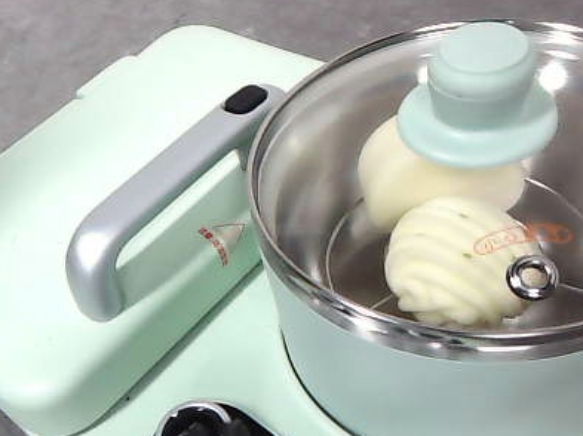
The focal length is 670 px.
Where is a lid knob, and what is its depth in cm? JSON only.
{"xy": [482, 111], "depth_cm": 20.6}
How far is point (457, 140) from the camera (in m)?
0.214
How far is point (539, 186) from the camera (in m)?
0.280
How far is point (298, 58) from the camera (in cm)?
38.8
